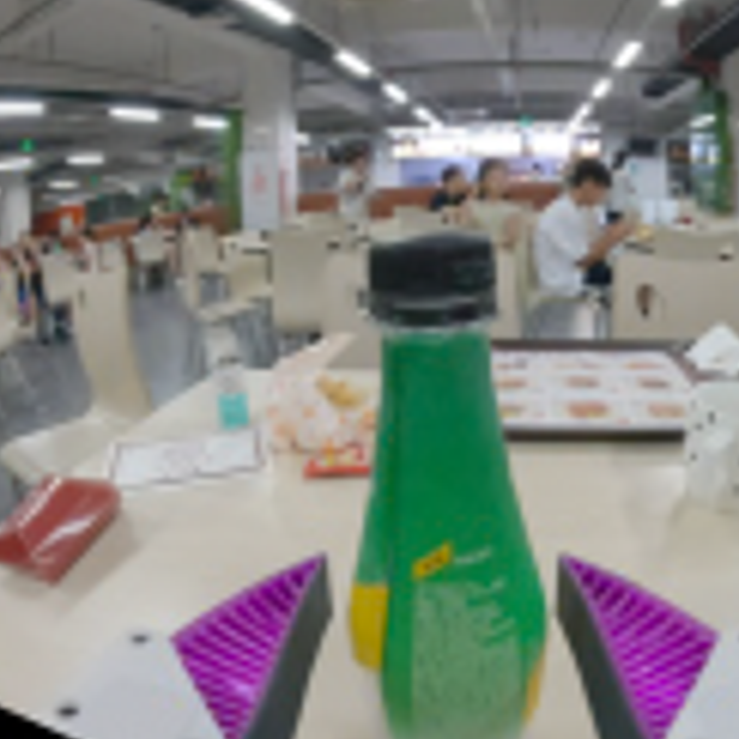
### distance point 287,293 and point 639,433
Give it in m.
I get 1.80 metres.

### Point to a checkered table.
I don't see a checkered table.

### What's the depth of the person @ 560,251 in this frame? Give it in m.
About 2.38 metres from the camera.

